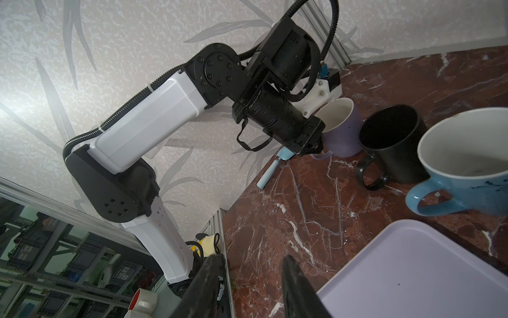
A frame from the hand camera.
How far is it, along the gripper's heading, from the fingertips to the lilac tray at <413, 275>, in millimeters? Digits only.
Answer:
82
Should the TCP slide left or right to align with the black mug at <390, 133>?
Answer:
right
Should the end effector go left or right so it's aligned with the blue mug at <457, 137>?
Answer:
right
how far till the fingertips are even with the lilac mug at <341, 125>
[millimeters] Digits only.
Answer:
258
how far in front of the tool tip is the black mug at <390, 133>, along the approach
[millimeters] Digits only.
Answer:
240
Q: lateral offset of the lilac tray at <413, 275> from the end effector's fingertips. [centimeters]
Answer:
right by 22.1
